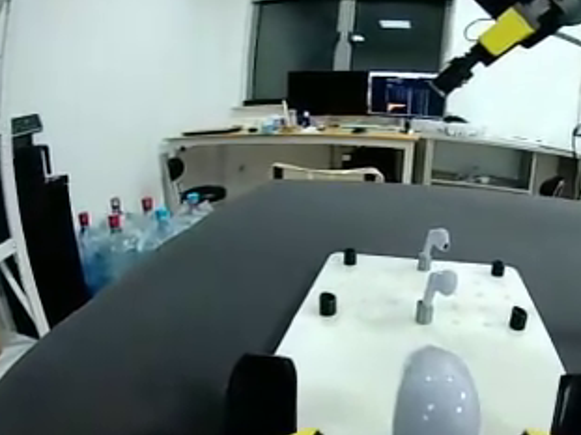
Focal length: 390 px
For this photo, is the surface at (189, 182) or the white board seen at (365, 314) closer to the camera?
white board seen at (365, 314)

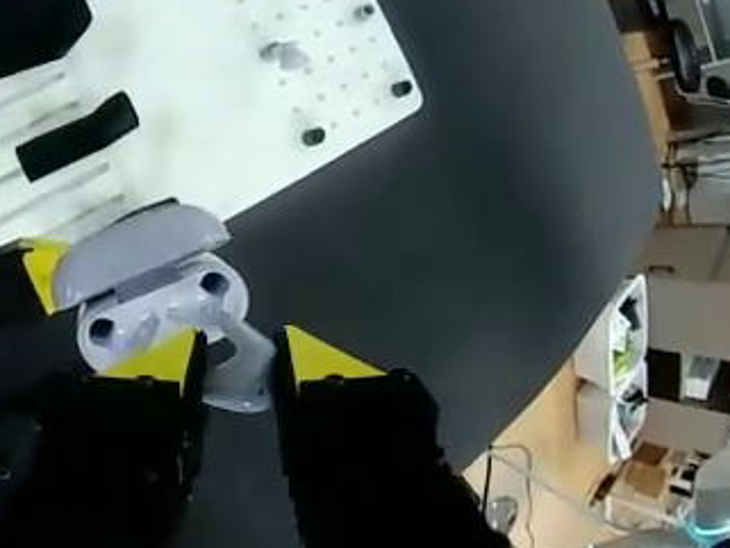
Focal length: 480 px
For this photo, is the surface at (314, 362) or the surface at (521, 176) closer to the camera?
surface at (314, 362)

